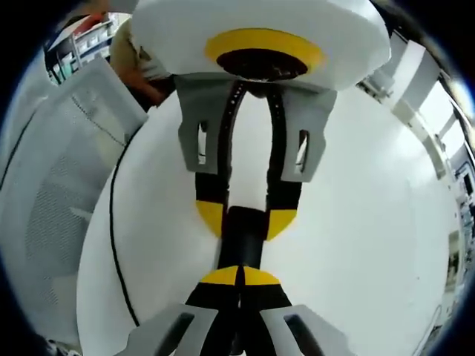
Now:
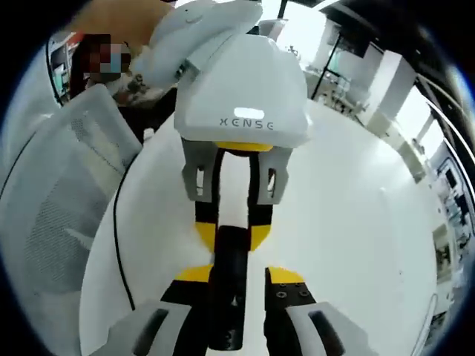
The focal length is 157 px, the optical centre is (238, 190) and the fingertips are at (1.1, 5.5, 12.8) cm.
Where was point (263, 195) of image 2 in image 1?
[289, 168]
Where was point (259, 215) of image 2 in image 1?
[282, 196]
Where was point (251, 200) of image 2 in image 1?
[272, 175]
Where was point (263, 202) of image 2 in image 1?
[290, 177]
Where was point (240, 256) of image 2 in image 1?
[254, 245]
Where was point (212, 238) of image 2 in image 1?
[219, 221]
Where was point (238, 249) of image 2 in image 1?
[252, 235]
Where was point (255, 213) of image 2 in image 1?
[277, 192]
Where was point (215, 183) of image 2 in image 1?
[223, 148]
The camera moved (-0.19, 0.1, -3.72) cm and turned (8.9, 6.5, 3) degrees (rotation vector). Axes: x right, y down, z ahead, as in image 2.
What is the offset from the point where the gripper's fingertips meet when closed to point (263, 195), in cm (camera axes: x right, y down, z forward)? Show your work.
Same point in image 1: (289, 168)
Lens distortion: small
Without the rotation = (289, 168) rotated by (-8.9, -6.5, -3) degrees = (269, 191)
Disparity in x = 269 - 263 = 6 px, too small to triangulate
Depth by eye: about 13.7 cm
Right of the camera = (x - centre x) * depth / focal length = (263 - 238) * 13.7 / 157 = 2.2 cm
Down from the camera = (y - centre y) * depth / focal length = (195 - 190) * 13.7 / 157 = 0.4 cm
From the fingertips = (right, down, depth) - fingertips = (2.2, 0.4, 13.7) - (1.1, 5.5, 12.8) = (1.1, -5.1, 0.9) cm
Between the fingers? no
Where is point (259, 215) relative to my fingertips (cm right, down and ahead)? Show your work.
Same point in image 1: (282, 196)
Lens distortion: small
Without the rotation = (282, 196) rotated by (-8.9, -6.5, -3) degrees = (265, 218)
Disparity in x = 265 - 259 = 6 px, too small to triangulate
Depth by eye: about 14.7 cm
Right of the camera = (x - centre x) * depth / focal length = (259 - 238) * 14.7 / 157 = 2.0 cm
Down from the camera = (y - centre y) * depth / focal length = (215 - 190) * 14.7 / 157 = 2.3 cm
From the fingertips = (right, down, depth) - fingertips = (2.0, 2.3, 14.7) - (1.1, 5.5, 12.8) = (0.9, -3.2, 1.9) cm
Between the fingers? no
